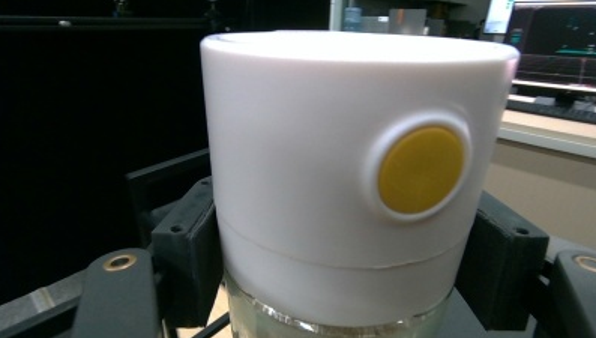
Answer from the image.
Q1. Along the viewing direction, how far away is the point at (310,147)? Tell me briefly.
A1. About 5.2 cm.

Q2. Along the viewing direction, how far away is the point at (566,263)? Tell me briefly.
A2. About 6.3 cm.

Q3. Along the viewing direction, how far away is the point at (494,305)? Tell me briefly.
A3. About 7.2 cm.

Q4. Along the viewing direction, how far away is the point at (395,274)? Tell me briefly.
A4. About 6.2 cm.

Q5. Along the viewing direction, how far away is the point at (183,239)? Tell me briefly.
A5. About 6.8 cm.

